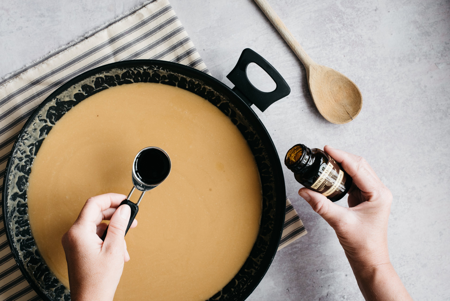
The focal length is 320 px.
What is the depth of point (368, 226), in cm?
33.3
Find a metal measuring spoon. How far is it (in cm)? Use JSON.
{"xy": [146, 177], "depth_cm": 32.5}
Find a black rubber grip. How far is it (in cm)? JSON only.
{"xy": [131, 217], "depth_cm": 30.2}
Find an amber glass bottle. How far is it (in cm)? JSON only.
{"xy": [317, 171], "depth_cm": 29.5}
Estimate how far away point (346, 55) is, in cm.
39.3
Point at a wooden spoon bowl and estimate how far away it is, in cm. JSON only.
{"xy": [334, 94], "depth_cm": 38.3}
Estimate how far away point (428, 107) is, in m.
0.401
